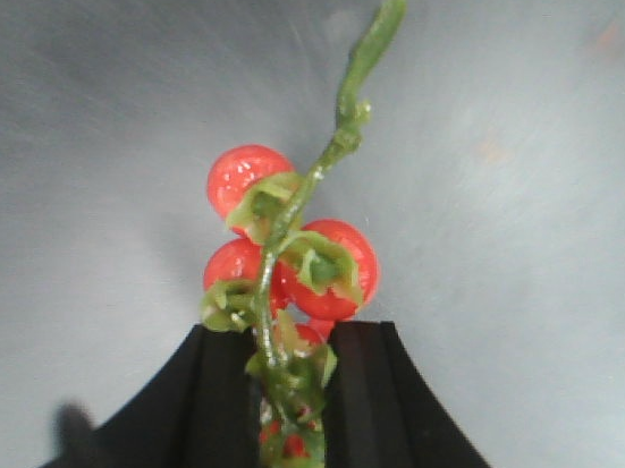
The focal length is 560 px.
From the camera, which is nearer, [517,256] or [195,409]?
[195,409]

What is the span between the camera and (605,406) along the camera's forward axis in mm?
246

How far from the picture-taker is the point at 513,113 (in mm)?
238

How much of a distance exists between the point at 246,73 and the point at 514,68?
0.112m

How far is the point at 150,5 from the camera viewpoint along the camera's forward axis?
0.231 metres

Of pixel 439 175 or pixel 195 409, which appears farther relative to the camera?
pixel 439 175

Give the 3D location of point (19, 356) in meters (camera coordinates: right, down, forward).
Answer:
(-0.123, 0.051, 0.235)

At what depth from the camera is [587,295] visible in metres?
0.243

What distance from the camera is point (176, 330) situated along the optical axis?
0.777 feet

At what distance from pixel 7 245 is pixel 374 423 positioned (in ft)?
0.666

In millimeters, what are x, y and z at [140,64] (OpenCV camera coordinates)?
(-72, -72, 232)

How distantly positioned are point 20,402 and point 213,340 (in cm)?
17.8

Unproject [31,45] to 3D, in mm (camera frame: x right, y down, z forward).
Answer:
(-118, -79, 230)

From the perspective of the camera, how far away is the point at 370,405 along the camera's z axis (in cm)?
8.7

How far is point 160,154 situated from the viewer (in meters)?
0.234

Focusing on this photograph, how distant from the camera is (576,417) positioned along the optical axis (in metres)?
0.246

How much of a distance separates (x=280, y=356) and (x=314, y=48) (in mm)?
168

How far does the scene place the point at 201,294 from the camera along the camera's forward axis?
235mm

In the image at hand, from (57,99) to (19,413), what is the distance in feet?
0.436

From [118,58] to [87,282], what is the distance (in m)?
0.095

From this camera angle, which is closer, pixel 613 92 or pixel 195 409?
pixel 195 409
